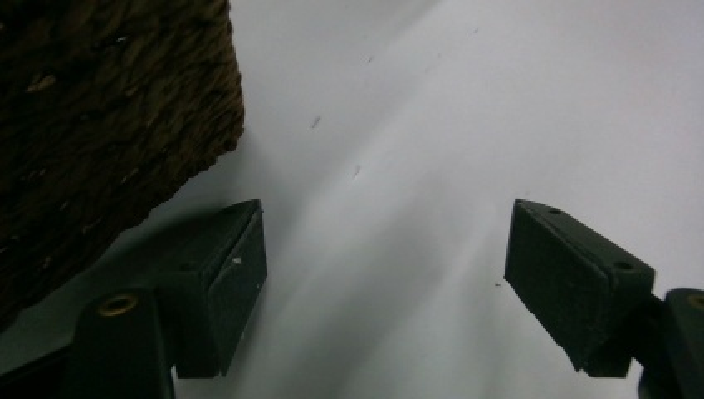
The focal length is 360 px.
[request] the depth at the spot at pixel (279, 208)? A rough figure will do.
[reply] 11 cm
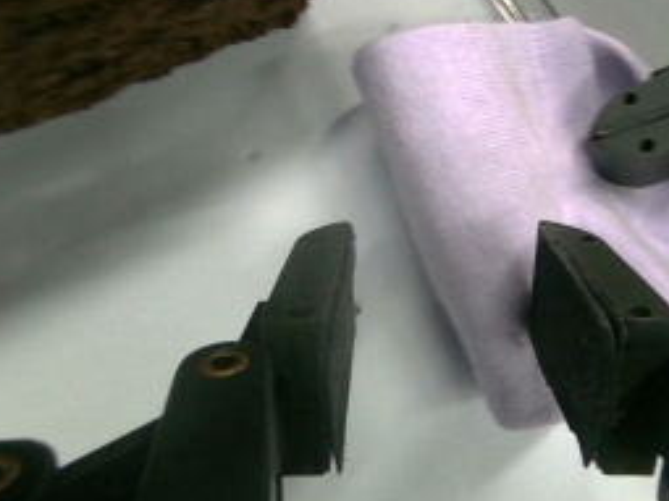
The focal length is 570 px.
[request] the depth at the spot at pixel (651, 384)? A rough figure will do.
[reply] 7 cm
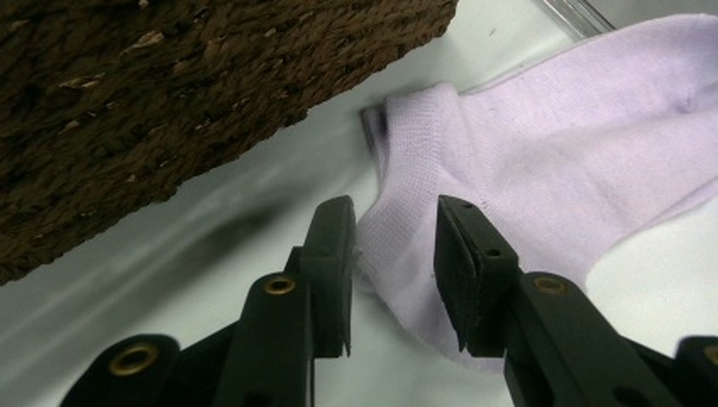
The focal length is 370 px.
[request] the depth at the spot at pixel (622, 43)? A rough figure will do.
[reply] 16 cm
